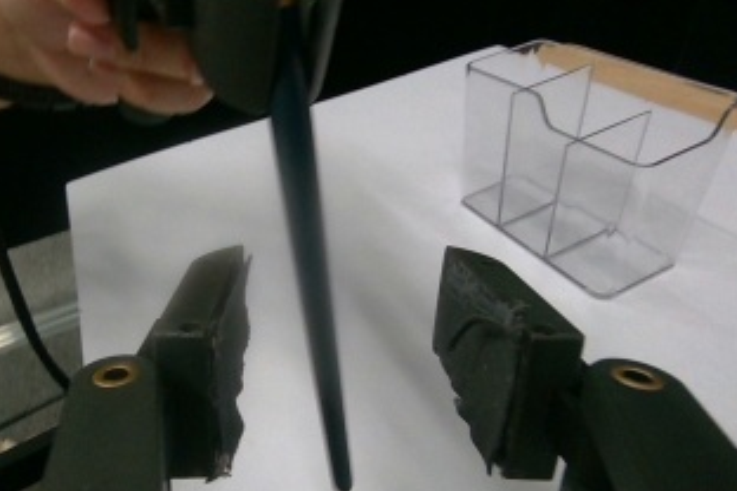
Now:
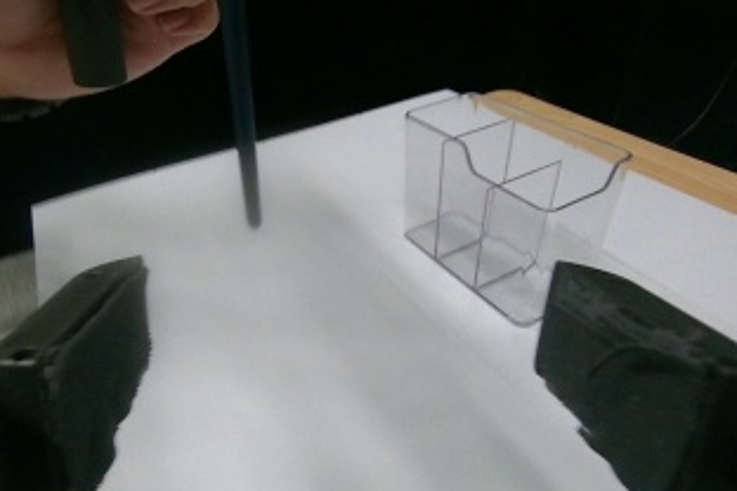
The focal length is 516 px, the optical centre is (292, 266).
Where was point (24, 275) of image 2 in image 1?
[62, 254]
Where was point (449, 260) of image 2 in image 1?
[513, 228]
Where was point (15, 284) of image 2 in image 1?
[53, 264]
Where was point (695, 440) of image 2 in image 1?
on the gripper
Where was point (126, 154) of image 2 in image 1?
[157, 130]
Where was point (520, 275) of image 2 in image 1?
[599, 241]
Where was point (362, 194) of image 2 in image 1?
[412, 160]
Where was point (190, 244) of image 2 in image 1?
[230, 217]
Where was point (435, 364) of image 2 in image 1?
hidden
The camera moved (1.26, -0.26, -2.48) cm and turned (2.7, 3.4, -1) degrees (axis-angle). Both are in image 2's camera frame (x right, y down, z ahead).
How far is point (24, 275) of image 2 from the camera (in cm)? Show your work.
Match in image 1: (62, 254)
Lens distortion: small
With the camera's turn undone = (62, 254) rotated by (-2.7, -3.4, 1) degrees = (24, 274)
Disparity in y = 274 − 275 = -1 px, too small to triangulate
Estimated depth ≈ 161.5 cm
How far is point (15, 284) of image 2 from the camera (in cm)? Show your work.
Match in image 1: (53, 264)
Lens distortion: small
With the camera's turn undone = (53, 264) rotated by (-2.7, -3.4, 1) degrees = (14, 284)
Disparity in x = 14 − 15 = -1 px, too small to triangulate
Estimated depth ≈ 158.4 cm
